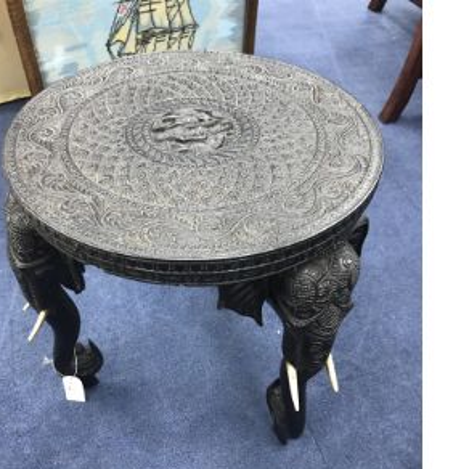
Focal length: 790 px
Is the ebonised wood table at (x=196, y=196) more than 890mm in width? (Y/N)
N
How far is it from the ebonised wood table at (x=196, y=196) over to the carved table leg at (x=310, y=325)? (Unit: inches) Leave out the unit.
9.1
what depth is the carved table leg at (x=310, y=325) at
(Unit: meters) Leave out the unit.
1.059
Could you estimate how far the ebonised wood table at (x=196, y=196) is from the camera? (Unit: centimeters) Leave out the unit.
101.5
